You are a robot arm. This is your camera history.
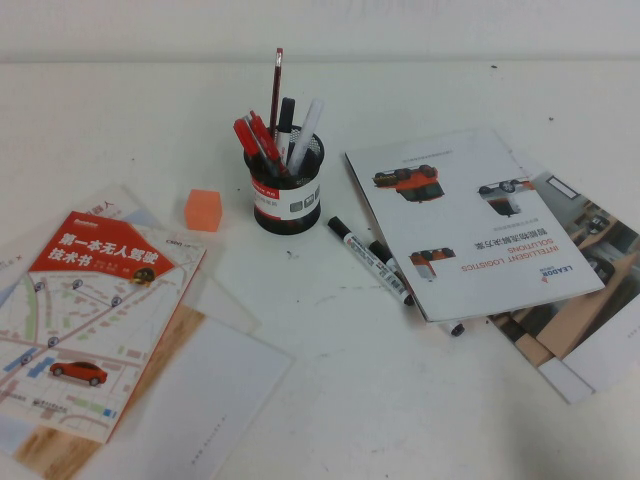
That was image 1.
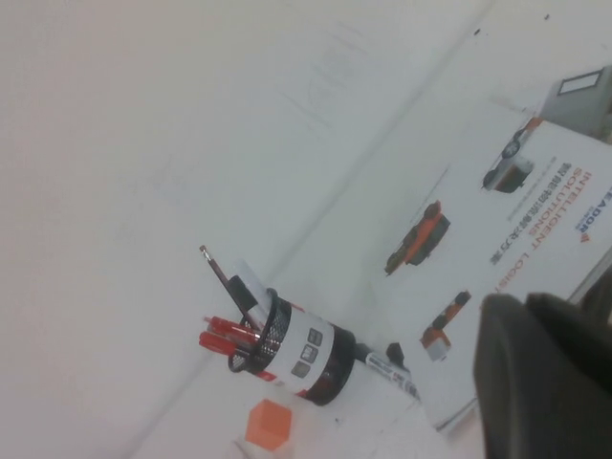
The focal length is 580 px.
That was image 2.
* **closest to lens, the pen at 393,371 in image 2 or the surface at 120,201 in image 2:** The pen at 393,371 in image 2
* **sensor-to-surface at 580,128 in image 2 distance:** 42 cm
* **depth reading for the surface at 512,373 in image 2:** 9 cm
